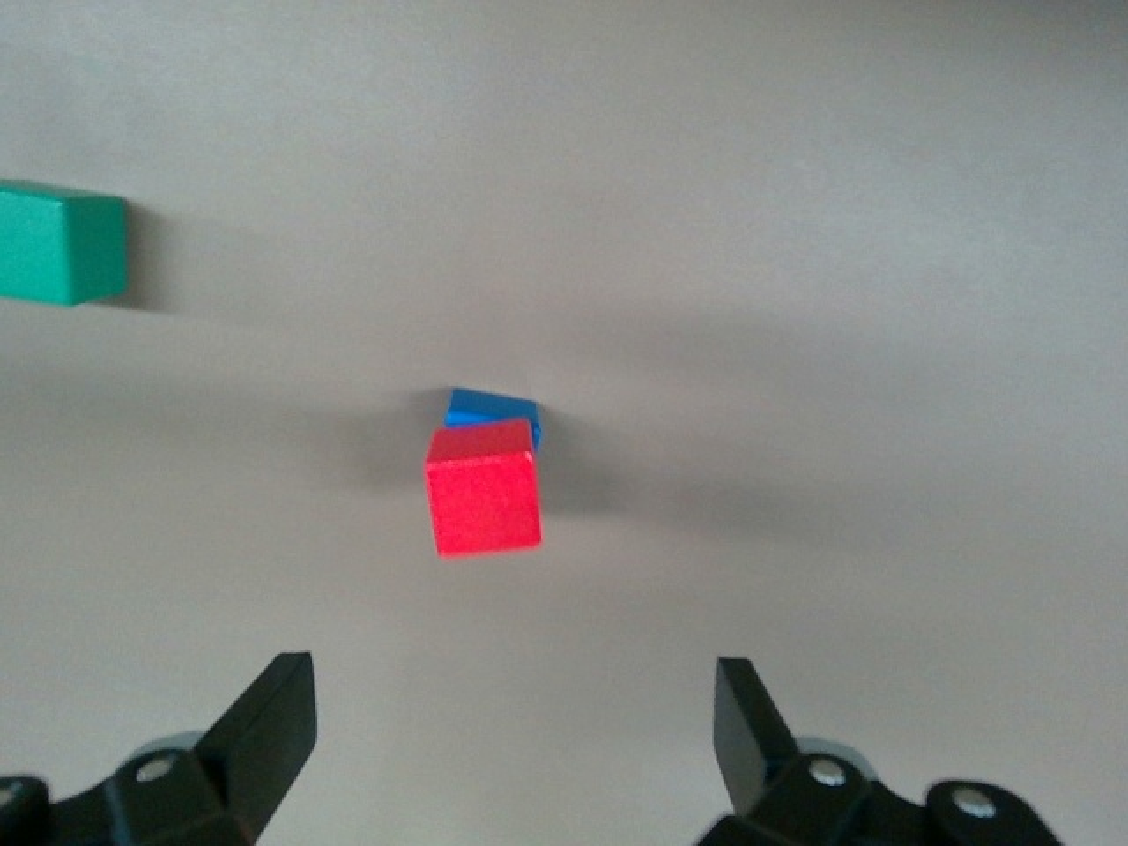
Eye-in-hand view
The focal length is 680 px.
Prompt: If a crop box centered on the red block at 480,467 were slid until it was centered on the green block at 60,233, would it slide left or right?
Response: Left.

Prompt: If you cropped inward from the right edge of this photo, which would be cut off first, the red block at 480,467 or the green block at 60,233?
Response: The red block.

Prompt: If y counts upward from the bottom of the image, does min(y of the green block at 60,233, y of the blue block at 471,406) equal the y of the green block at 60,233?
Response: No.

